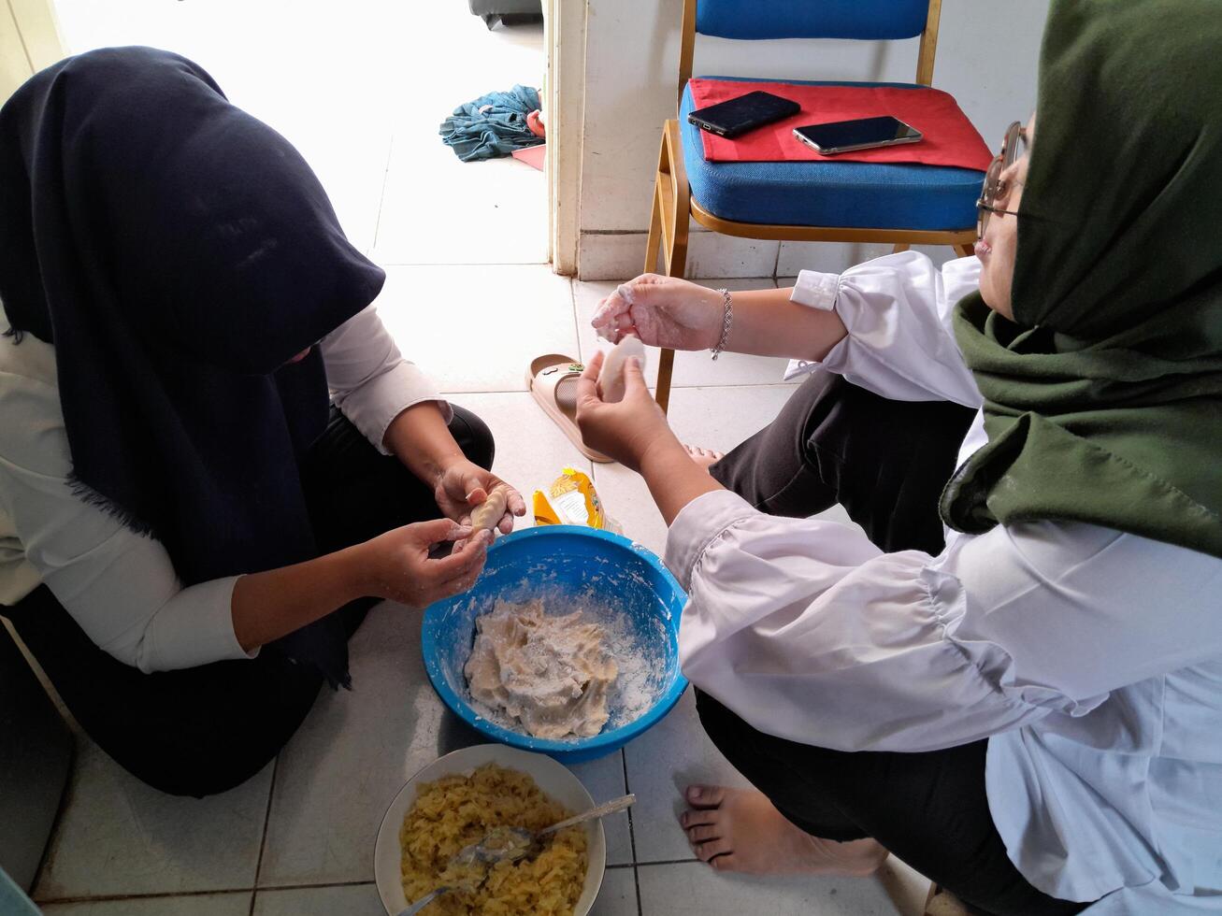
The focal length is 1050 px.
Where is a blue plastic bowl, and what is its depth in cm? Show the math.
Location: (561, 577)
Endpoints: (424, 650), (685, 596)
Size in the image = sqrt((685 - 424)^2 + (650 - 596)^2) = 267 px
Physical size ≈ 32.2 cm
Distance = focal length * physical size / size in the image = 1050 * 32.2 / 267 = 126.6 cm
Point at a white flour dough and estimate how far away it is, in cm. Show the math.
Location: (541, 669)
Endpoints: (476, 629), (609, 713)
Size in the image = sqrt((609 - 476)^2 + (713 - 629)^2) = 157 px
Physical size ≈ 18.0 cm
Distance = focal length * physical size / size in the image = 1050 * 18.0 / 157 = 120.4 cm
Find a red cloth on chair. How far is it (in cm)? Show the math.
Location: (847, 107)
Endpoints: (696, 106), (979, 135)
Size in the image = sqrt((979 - 696)^2 + (135 - 106)^2) = 284 px
Physical size ≈ 40.7 cm
Distance = focal length * physical size / size in the image = 1050 * 40.7 / 284 = 150.5 cm
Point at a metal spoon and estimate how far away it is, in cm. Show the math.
Location: (528, 838)
Endpoints: (452, 863), (636, 799)
Size in the image = sqrt((636 - 452)^2 + (863 - 799)^2) = 195 px
Physical size ≈ 19.7 cm
Distance = focal length * physical size / size in the image = 1050 * 19.7 / 195 = 106.1 cm
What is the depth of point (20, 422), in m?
0.872
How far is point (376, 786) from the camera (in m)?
1.179
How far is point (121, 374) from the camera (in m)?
0.880
